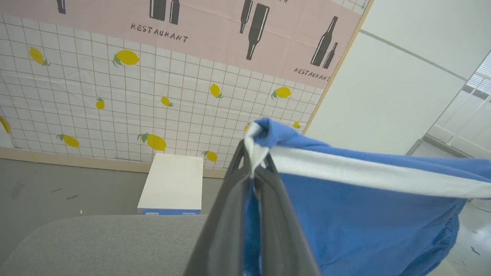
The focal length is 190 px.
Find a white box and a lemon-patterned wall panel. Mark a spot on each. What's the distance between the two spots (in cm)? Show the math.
White box: pixel (173, 184), depth ≈ 76.9 cm
Lemon-patterned wall panel: pixel (114, 107), depth ≈ 72.4 cm
Offset across the image ≈ 37.3 cm
Depth offset = 76.9 - 72.4 = 4.5 cm
Distance = √(offset across the image² + depth offset²) = √(37.3² + 4.5²) = 37.6 cm
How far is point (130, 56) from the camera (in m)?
0.63
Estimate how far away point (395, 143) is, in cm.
143.1
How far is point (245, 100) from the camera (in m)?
0.80
